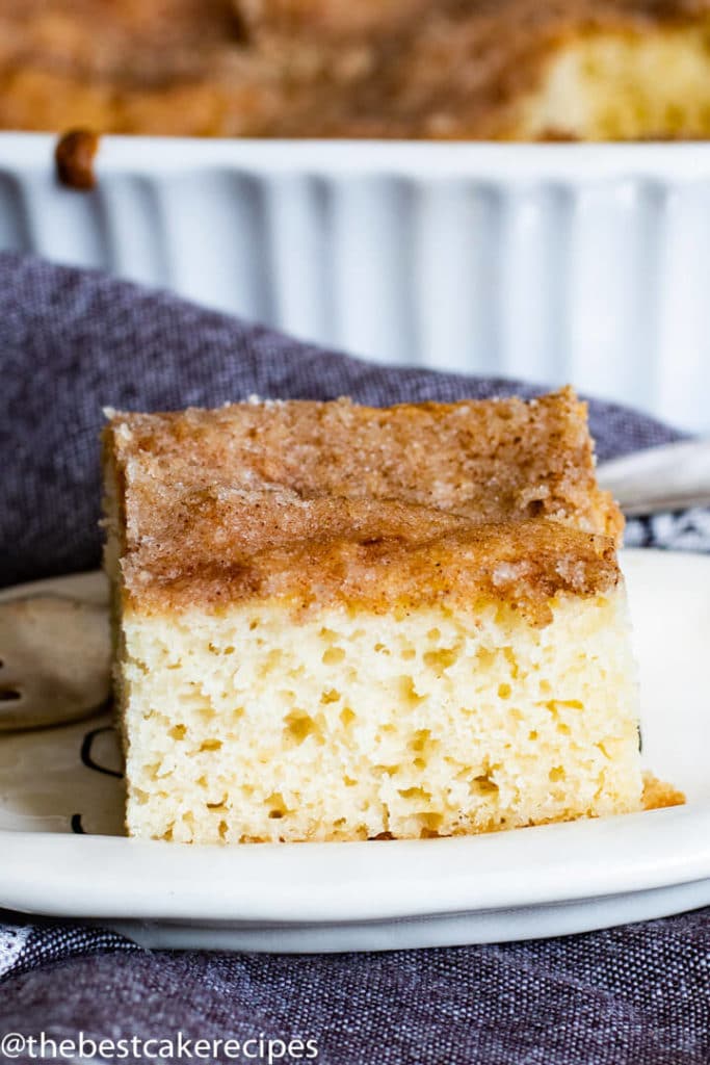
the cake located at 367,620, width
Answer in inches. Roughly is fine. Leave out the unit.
3

